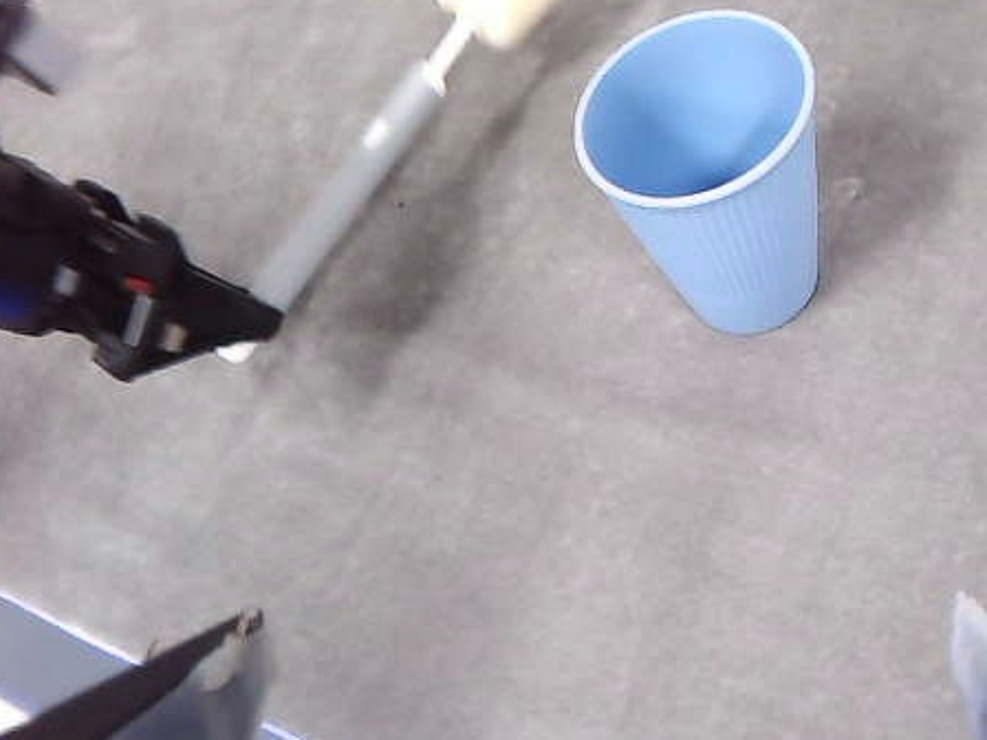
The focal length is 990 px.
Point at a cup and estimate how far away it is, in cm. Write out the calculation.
Position in the image: (706, 168)
Opposite edges: (690, 13), (702, 321)
Apparent size = √((702 - 690)² + (321 - 13)²) = 308 px
Real size ≈ 11.6 cm
Distance from the camera = focal length · real size / apparent size = 990 · 11.6 / 308 = 37.3 cm
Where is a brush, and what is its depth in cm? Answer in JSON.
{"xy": [377, 142], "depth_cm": 51.5}
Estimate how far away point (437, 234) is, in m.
0.494
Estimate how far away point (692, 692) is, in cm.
36.1
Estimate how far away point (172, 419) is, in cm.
49.8
